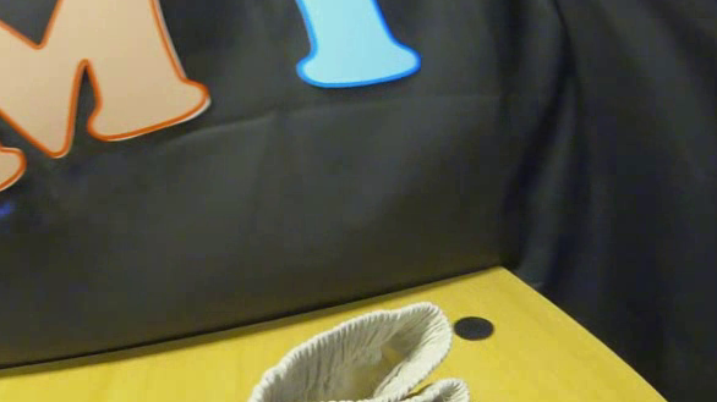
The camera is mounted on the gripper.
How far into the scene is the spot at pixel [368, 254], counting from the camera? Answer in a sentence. I'd estimate 0.641 m.
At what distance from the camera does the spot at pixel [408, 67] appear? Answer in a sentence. It's roughly 0.564 m from the lens.
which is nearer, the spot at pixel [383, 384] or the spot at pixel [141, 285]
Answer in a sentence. I'd say the spot at pixel [383, 384].
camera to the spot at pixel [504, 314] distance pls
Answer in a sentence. I'd estimate 0.598 m.
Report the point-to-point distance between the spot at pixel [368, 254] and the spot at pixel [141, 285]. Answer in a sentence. It comes to 0.374 m.
